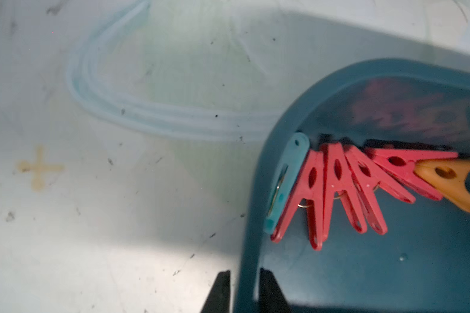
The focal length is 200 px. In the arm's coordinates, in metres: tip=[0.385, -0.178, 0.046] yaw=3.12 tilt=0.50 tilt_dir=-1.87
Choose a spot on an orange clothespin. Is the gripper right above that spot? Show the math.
Orange clothespin: pixel (445, 174)
Where the gripper would land: (245, 271)
Offset right in the image ≈ 0.131 m
Offset up in the image ≈ 0.040 m
Image right, in the arm's axes = (cos(yaw), sin(yaw)) = (cos(3.12), sin(3.12)) = (-1.000, 0.022)
Image up, in the arm's axes = (-sin(yaw), cos(yaw)) = (-0.022, -1.000)
Move = offset right * image right + offset up * image up = 0.131 * (-1.000, 0.022) + 0.040 * (-0.022, -1.000) = (-0.132, -0.037) m
New position = tip + move = (0.385, -0.178) + (-0.132, -0.037) = (0.253, -0.215) m
Distance to move = sqrt((-0.132)^2 + (-0.037)^2) = 0.137 m
Lined up (within 0.02 m)? 0.137 >= 0.02, so no
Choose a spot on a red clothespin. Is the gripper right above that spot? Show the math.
Red clothespin: pixel (307, 189)
Where the gripper would land: (245, 271)
Offset right in the image ≈ 0.039 m
Offset up in the image ≈ 0.033 m
Image right, in the arm's axes = (cos(yaw), sin(yaw)) = (cos(3.12), sin(3.12)) = (-1.000, 0.022)
Image up, in the arm's axes = (-sin(yaw), cos(yaw)) = (-0.022, -1.000)
Move = offset right * image right + offset up * image up = 0.039 * (-1.000, 0.022) + 0.033 * (-0.022, -1.000) = (-0.040, -0.032) m
New position = tip + move = (0.385, -0.178) + (-0.040, -0.032) = (0.345, -0.210) m
Distance to move = sqrt((-0.040)^2 + (-0.032)^2) = 0.051 m
Lined up (within 0.02 m)? 0.051 >= 0.02, so no
